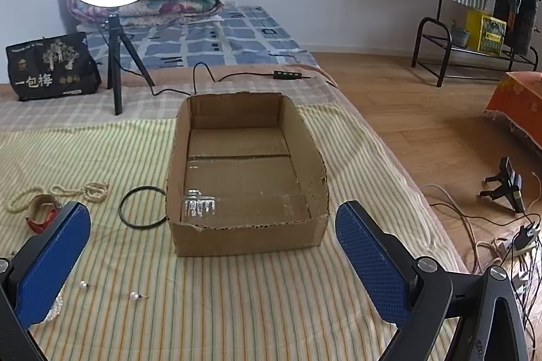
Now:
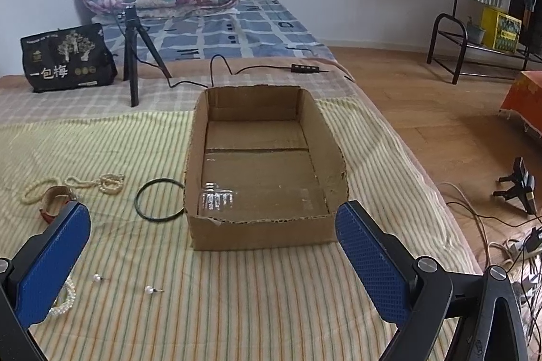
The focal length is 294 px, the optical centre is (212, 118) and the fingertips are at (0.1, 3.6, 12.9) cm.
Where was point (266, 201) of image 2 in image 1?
[248, 207]
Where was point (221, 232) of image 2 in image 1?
[203, 238]
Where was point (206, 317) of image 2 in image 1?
[190, 322]
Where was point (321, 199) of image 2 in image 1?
[303, 204]
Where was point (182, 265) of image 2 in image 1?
[165, 272]
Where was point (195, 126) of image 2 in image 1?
[178, 134]
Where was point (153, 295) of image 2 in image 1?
[138, 301]
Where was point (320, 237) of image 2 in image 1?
[302, 241]
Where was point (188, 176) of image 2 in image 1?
[170, 183]
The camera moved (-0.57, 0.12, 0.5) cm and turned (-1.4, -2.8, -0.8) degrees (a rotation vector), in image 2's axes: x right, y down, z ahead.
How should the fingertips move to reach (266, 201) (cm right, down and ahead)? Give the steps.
Match in image 1: (248, 207)
Lens distortion: small
With the camera's turn undone = (248, 207) rotated by (1.4, 2.8, 0.8) degrees = (261, 200)
Parallax in x = 261 − 266 = -5 px, too small to triangulate
Depth ≈ 33.8 cm
Right of the camera ≈ 6.4 cm
Down from the camera ≈ 9.9 cm
From the fingertips = (right, down, depth) − fingertips = (6.4, 9.9, 33.8) − (0.1, 3.6, 12.9) = (6.3, 6.3, 20.9) cm
Between the fingers? no
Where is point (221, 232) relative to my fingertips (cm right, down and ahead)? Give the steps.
Match in image 1: (203, 238)
Lens distortion: small
With the camera's turn undone = (203, 238) rotated by (1.4, 2.8, 0.8) degrees = (216, 230)
Parallax in x = 216 − 221 = -5 px, too small to triangulate
Depth ≈ 26.5 cm
Right of the camera ≈ 0.8 cm
Down from the camera ≈ 10.8 cm
From the fingertips = (right, down, depth) − fingertips = (0.8, 10.8, 26.5) − (0.1, 3.6, 12.9) = (0.7, 7.2, 13.6) cm
Between the fingers? no
